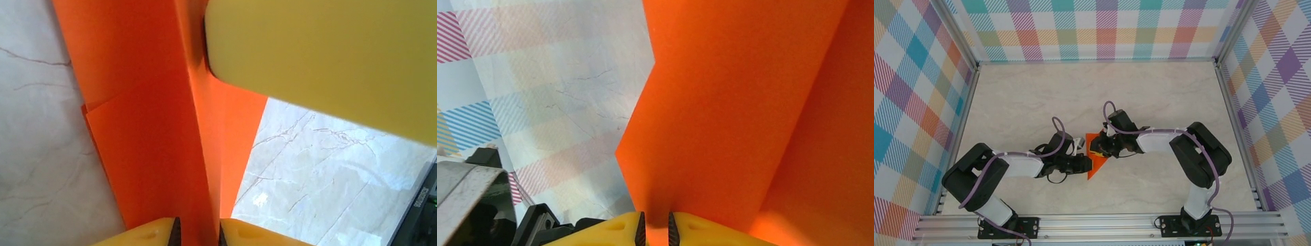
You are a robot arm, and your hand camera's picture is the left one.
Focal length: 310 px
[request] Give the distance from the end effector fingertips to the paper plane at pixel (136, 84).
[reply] 4.9 centimetres.
